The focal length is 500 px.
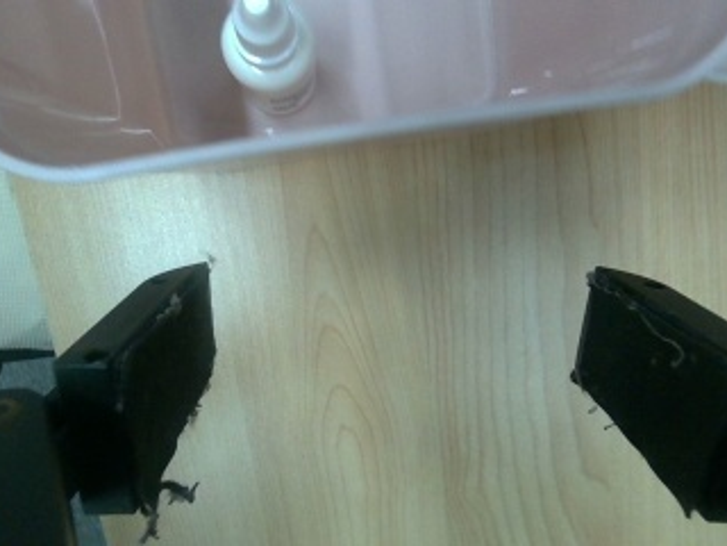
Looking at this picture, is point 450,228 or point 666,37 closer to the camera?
point 666,37

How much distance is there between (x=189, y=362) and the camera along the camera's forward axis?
3.48 inches

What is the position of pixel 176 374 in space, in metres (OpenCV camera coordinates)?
(-0.032, 0.017, 0.082)

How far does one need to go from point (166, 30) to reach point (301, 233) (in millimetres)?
100

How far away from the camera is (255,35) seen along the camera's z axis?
0.136 m

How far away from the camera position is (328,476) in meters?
0.244

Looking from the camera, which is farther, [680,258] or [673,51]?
[680,258]

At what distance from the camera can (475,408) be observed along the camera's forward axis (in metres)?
0.244

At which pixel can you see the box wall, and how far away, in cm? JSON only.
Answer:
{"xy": [344, 126], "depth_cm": 20.8}

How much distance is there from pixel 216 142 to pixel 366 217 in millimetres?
72

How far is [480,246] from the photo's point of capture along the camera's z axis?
0.752 feet

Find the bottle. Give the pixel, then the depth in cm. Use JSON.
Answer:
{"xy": [269, 55], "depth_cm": 14.7}

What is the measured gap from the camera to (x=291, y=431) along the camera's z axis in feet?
0.780

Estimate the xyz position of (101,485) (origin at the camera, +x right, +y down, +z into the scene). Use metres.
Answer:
(-0.036, 0.029, 0.067)

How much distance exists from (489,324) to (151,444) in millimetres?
188

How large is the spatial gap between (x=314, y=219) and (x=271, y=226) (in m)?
0.019

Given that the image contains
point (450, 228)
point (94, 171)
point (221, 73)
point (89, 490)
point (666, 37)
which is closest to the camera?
point (89, 490)

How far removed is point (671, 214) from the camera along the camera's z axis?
0.234 m

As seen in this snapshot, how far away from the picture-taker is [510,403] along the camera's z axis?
0.245 m
